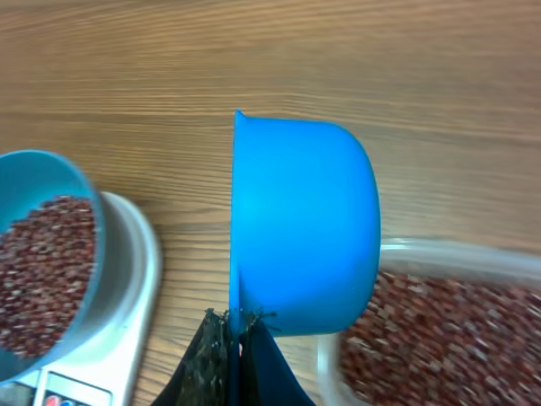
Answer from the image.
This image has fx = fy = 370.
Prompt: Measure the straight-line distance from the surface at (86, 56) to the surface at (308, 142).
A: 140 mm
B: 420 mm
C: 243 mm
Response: B

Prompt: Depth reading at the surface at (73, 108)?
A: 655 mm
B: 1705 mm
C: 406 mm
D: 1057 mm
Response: C

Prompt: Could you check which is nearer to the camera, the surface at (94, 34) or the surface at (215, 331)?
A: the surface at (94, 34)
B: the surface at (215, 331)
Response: B

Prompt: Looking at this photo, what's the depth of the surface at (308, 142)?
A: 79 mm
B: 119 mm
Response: B

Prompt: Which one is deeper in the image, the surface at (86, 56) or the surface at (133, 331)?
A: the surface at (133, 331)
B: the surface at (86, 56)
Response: B

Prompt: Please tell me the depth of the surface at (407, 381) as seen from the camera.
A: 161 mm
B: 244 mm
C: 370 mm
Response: B

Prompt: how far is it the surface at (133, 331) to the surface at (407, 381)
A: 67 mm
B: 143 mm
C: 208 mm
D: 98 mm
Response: C

